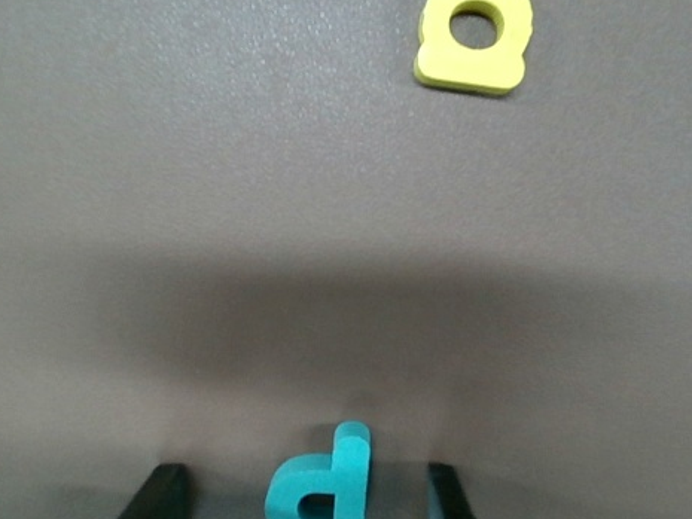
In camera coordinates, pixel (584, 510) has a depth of 5.9 inches.
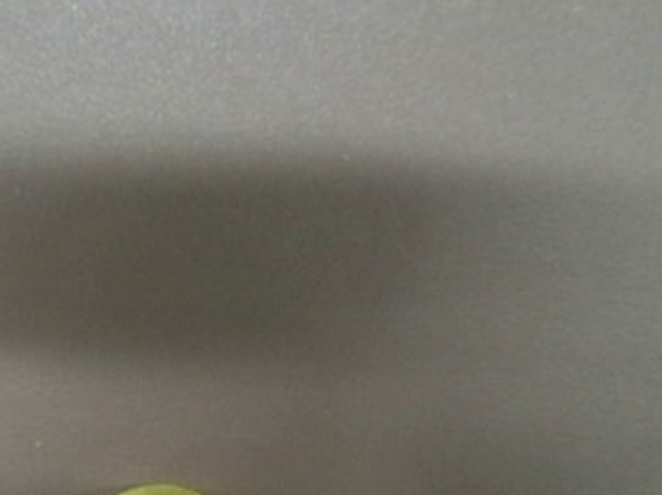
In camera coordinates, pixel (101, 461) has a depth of 6.0 inches.
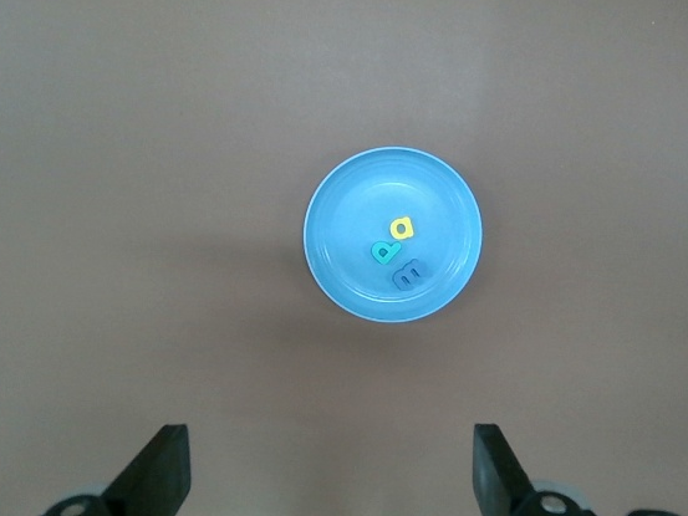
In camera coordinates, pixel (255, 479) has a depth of 24.8 inches.
